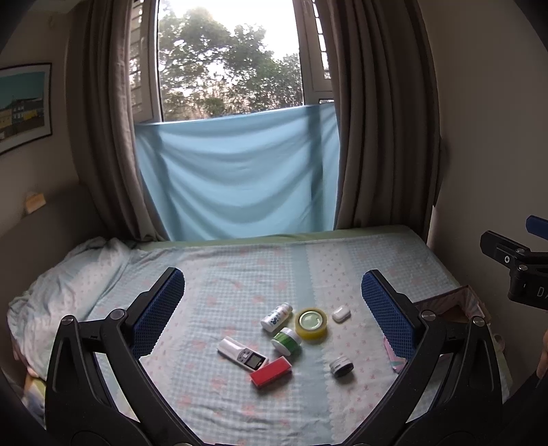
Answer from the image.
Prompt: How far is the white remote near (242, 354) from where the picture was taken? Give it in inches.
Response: The depth is 19.2 inches.

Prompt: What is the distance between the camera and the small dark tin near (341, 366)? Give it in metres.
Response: I'd say 0.399 metres.

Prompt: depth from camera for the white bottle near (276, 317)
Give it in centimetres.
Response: It's roughly 57.9 centimetres from the lens.

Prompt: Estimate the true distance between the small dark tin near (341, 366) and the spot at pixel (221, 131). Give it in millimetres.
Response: My estimate is 1167 millimetres.

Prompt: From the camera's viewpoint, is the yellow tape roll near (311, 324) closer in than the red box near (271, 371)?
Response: no

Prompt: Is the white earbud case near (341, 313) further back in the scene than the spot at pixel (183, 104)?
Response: no

